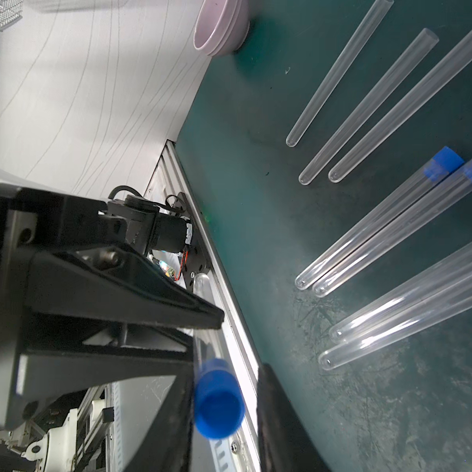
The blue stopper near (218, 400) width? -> 15mm.
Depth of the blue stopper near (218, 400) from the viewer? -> 80mm.
